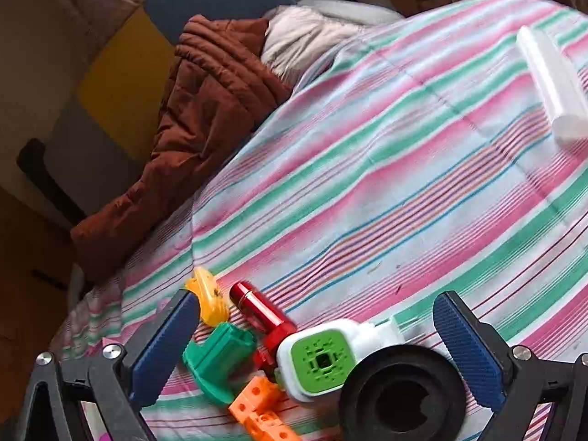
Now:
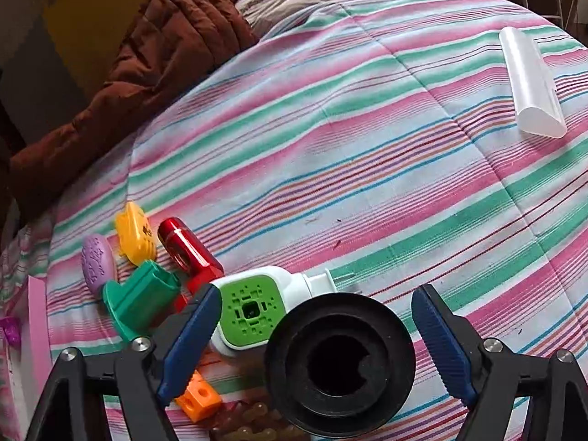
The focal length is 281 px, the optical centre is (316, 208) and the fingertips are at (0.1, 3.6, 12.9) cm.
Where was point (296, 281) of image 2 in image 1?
[363, 331]
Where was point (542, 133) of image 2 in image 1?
[577, 136]
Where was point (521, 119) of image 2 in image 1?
[555, 128]
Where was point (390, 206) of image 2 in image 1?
[445, 245]
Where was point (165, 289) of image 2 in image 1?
[242, 347]
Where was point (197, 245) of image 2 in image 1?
[268, 305]
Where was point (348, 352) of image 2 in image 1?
[411, 395]
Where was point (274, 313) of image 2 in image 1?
[345, 362]
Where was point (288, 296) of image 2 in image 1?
[357, 346]
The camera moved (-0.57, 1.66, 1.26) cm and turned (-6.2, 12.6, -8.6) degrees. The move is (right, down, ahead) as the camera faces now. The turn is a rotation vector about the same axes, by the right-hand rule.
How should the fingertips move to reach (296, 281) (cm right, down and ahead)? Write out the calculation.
In image 1: (363, 331)
Lens distortion: too large to triangulate
Depth by eye: about 14.8 cm
Right of the camera = (x - centre x) * depth / focal length = (296 - 316) * 14.8 / 281 = -1.1 cm
Down from the camera = (y - centre y) * depth / focal length = (281 - 208) * 14.8 / 281 = 3.8 cm
From the fingertips = (right, down, depth) - fingertips = (-1.1, 3.8, 14.8) - (0.1, 3.6, 12.9) = (-1.2, 0.2, 1.9) cm
Between the fingers? no
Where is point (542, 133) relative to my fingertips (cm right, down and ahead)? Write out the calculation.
In image 1: (577, 136)
Lens distortion: too large to triangulate
Depth by eye: about 17.9 cm
Right of the camera: about 19.7 cm
Down from the camera: about -6.5 cm
From the fingertips = (right, down, depth) - fingertips = (19.7, -6.5, 17.9) - (0.1, 3.6, 12.9) = (19.6, -10.1, 5.0) cm
Between the fingers? no
